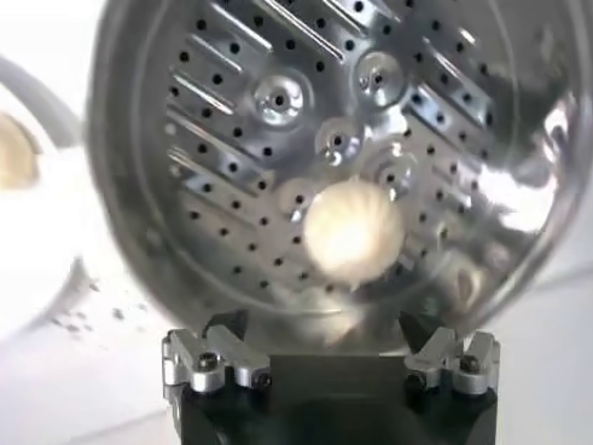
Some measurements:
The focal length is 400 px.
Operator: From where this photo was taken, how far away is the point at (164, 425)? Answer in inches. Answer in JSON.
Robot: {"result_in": 20.9}
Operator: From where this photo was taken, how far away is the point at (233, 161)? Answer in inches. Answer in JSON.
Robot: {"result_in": 11.5}
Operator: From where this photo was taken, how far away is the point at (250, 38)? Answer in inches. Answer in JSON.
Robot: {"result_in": 10.5}
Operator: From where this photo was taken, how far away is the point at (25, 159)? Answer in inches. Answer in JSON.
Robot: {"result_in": 15.6}
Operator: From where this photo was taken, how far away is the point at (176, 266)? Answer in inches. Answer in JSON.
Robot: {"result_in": 11.3}
